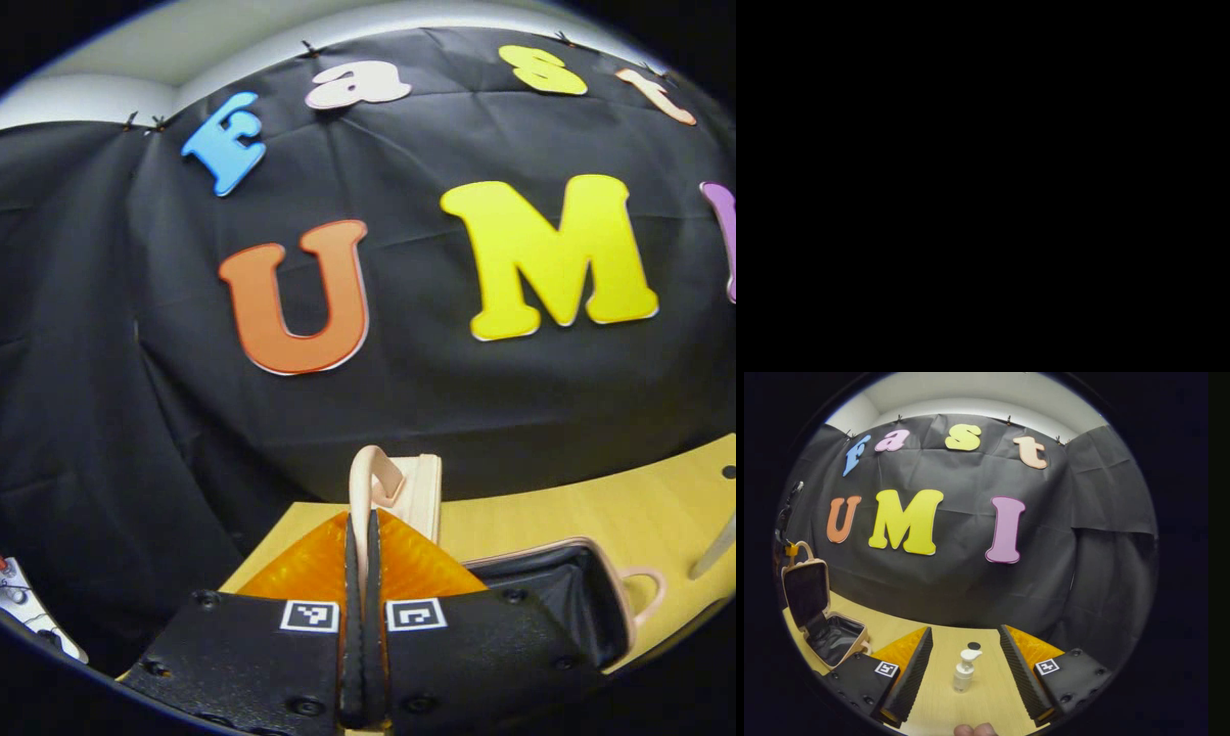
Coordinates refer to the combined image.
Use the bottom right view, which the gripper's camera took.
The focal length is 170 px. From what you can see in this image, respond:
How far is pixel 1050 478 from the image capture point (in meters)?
0.783

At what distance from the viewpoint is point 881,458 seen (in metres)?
0.620

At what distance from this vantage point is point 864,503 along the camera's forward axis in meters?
0.636

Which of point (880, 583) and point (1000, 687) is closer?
point (1000, 687)

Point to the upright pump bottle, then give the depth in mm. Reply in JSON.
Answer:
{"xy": [963, 672], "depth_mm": 269}

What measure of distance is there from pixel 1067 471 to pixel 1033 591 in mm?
869

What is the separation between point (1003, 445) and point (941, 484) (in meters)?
0.433

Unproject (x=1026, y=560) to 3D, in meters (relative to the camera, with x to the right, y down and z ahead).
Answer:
(0.188, 0.033, 0.779)

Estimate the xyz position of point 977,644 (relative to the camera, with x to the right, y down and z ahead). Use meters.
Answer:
(-0.025, 0.427, 0.599)

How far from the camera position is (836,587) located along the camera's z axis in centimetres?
63.3

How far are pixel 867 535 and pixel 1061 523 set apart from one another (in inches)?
39.04

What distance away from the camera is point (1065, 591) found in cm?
86.0

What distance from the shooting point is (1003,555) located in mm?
736

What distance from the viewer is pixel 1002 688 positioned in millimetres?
344

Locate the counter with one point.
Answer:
[945,705]

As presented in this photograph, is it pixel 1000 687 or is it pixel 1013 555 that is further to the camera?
pixel 1013 555

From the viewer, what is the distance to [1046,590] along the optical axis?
2.658 feet

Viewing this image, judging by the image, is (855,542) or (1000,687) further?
(855,542)

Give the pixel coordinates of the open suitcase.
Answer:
[818, 610]

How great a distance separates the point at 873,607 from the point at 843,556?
1.156ft
